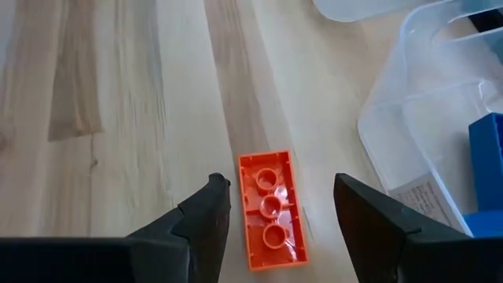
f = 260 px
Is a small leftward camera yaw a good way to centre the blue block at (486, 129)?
no

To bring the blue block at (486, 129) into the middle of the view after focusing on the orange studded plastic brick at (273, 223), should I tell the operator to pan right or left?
right

